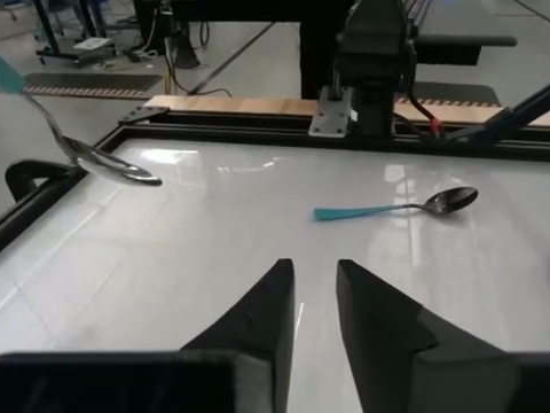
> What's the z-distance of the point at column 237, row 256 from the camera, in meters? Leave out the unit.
0.35
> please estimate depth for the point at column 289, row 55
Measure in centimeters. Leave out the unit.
383
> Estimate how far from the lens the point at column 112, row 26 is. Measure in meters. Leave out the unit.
4.37
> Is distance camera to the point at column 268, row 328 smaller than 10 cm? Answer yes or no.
Yes
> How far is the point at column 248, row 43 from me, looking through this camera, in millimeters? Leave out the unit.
4136
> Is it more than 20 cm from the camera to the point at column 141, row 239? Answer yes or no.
Yes
